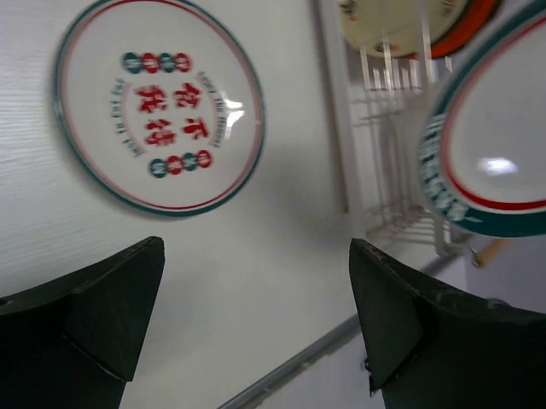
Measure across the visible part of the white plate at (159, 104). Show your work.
True span ≈ 19.2 cm
Edges: (55, 108), (263, 108)
Span in pixels = 263 - 55 = 208 px
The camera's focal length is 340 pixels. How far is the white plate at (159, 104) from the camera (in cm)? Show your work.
Depth = focal length * true span / span in pixels = 340 * 19.2 / 208 = 31.4 cm
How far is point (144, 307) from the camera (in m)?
0.128
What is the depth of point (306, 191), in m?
0.442
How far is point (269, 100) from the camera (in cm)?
39.7
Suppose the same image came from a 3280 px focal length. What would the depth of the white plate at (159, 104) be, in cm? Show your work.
Depth = focal length * true span / span in pixels = 3280 * 19.2 / 208 = 302.8 cm
